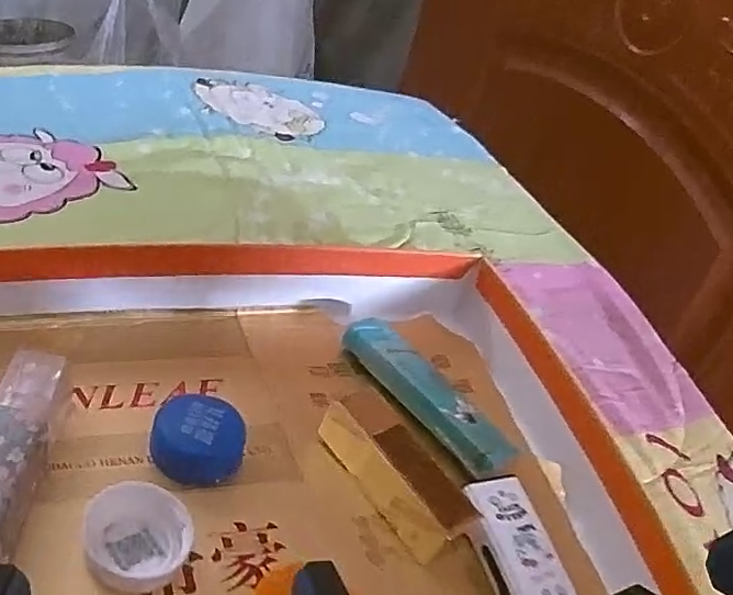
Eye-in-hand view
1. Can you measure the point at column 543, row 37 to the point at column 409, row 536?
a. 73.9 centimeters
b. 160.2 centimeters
a.
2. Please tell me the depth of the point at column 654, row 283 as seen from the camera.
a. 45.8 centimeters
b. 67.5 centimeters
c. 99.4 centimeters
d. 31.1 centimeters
b.
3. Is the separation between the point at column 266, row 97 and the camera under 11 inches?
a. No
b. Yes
a.
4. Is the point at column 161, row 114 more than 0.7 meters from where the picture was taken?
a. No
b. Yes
a.
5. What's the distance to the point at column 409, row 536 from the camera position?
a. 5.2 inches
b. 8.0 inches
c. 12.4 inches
b.
